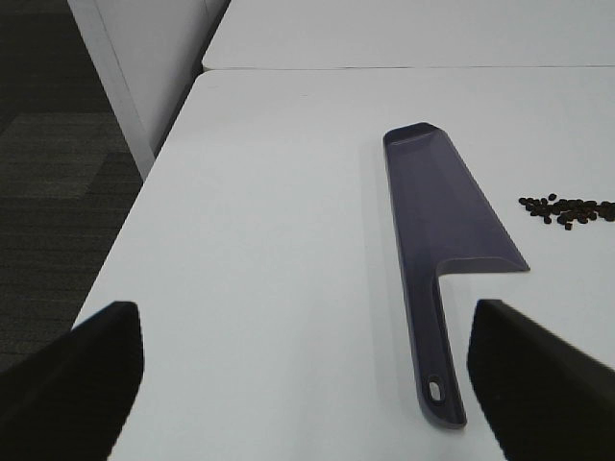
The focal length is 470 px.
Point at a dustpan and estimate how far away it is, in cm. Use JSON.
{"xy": [447, 206], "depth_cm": 47.7}
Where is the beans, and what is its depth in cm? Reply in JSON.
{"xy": [570, 211], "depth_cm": 46.5}
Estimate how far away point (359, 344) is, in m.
0.39
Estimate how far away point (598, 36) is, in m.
0.68
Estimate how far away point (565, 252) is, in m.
0.44
